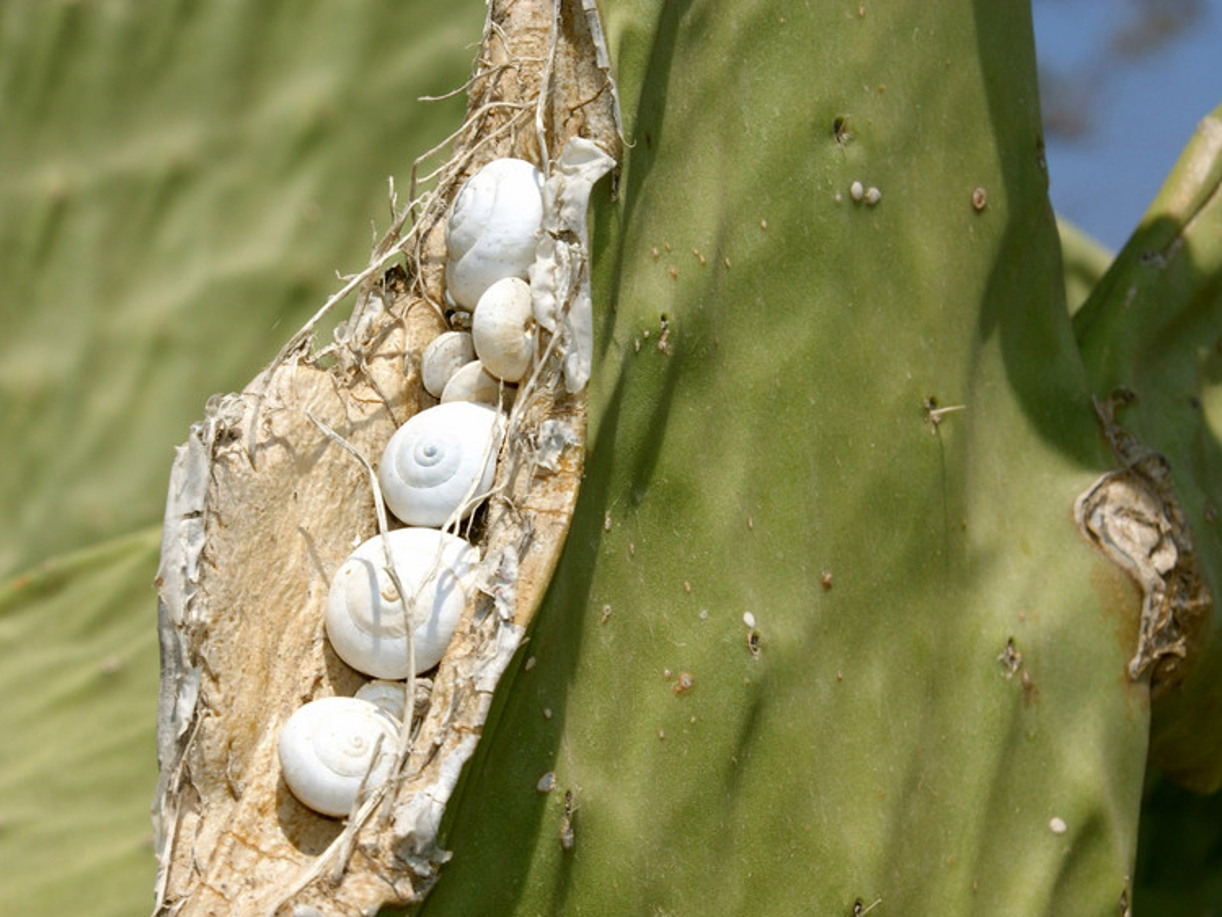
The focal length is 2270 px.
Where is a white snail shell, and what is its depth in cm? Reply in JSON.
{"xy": [384, 606], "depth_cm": 22.7}
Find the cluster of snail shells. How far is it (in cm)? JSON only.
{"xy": [426, 501], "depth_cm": 23.4}
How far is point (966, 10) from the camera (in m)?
0.252
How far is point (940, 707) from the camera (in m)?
0.249
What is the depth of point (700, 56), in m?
0.234
